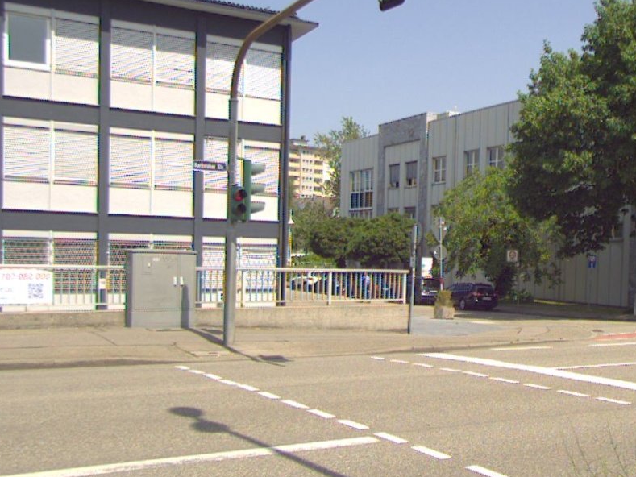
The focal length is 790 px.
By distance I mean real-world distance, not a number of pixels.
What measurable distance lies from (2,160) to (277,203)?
9365 mm

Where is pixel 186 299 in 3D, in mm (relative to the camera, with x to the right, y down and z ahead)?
(-2746, 1273, 17428)

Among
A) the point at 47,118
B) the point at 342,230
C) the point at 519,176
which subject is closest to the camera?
the point at 47,118

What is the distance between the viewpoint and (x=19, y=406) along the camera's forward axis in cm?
864

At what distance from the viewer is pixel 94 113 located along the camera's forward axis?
28.4m

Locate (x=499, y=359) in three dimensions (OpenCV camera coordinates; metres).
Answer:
(3.04, 1.95, 12.93)

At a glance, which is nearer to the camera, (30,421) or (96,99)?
(30,421)

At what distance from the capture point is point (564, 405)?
8.53 metres

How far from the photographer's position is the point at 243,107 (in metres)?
30.5

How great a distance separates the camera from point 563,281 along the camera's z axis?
4926 centimetres

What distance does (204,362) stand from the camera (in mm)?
12746

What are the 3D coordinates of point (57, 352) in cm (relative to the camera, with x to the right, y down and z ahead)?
(-403, 175, 1303)

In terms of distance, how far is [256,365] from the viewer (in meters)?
12.3

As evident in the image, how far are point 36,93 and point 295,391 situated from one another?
70.0 feet

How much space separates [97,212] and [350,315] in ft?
39.7

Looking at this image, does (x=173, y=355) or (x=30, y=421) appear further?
(x=173, y=355)

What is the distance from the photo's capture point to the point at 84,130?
28434 mm

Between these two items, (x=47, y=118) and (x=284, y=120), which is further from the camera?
(x=284, y=120)

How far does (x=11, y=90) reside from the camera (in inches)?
1086

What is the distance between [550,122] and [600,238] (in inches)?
701

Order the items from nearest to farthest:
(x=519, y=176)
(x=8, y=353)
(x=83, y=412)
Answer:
(x=83, y=412), (x=8, y=353), (x=519, y=176)

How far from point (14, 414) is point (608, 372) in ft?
26.2

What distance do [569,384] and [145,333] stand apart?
28.2 ft
